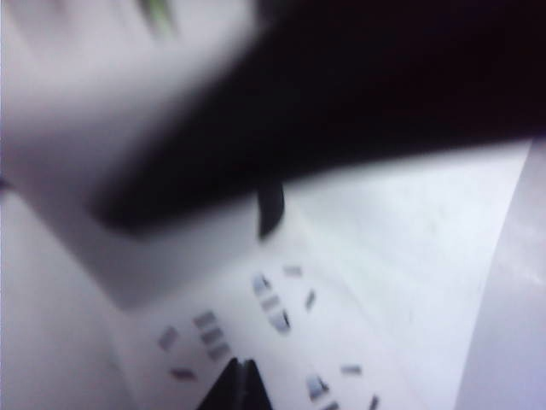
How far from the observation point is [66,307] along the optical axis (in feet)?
0.57

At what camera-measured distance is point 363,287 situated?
0.19 metres

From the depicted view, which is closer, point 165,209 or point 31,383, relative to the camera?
point 165,209

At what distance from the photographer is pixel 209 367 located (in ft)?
0.49

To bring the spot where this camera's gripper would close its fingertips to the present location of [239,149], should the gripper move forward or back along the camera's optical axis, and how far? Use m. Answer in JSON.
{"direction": "back", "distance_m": 0.037}

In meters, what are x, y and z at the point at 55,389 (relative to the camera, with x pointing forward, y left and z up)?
(0.158, 0.091, -0.075)

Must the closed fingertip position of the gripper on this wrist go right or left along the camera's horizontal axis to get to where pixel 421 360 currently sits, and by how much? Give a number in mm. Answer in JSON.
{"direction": "right", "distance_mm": 73}

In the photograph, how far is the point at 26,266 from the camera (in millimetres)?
180

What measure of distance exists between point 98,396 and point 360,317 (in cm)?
11.4

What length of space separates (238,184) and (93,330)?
0.14 m

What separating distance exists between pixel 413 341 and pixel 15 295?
180mm

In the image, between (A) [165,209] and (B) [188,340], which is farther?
(B) [188,340]

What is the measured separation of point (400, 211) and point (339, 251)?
4.3cm

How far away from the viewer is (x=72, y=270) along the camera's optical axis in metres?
0.18

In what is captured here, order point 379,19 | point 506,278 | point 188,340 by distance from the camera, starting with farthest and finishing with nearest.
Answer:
point 506,278, point 188,340, point 379,19

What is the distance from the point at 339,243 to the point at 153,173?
0.479 feet

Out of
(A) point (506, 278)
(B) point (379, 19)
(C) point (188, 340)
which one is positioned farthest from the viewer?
(A) point (506, 278)

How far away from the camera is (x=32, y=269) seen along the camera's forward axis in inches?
7.06

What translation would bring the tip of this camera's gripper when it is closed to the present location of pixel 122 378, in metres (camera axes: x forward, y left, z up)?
(0.066, 0.056, -0.033)

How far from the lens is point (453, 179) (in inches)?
8.76

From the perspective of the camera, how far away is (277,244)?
0.18 m

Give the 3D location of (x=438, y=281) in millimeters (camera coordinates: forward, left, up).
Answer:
(193, -79, -37)

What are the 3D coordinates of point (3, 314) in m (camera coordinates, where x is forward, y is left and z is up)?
(0.169, 0.121, -0.047)

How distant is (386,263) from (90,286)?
14.1 centimetres

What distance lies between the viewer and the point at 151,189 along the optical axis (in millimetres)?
63

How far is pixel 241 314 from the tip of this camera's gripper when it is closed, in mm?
66
